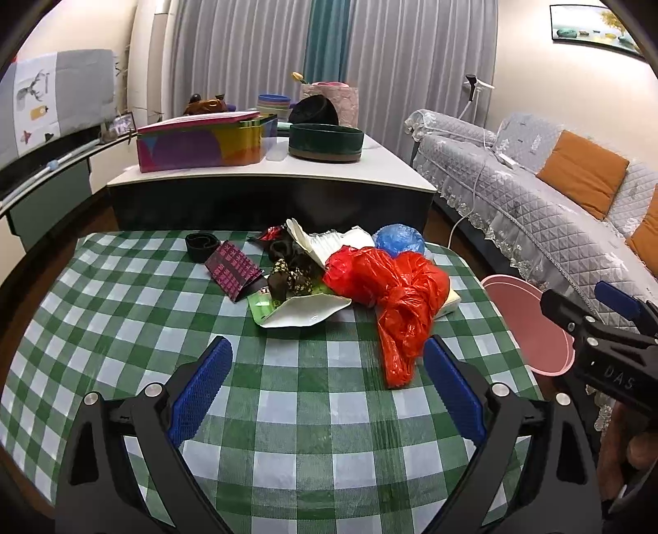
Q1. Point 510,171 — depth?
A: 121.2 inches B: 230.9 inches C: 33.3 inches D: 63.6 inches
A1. C

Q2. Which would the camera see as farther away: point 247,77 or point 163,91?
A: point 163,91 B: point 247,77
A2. B

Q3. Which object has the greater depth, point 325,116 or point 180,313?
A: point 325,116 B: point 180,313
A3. A

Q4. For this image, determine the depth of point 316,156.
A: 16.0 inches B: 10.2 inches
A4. A

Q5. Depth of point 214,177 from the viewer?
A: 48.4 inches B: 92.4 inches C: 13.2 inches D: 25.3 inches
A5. C

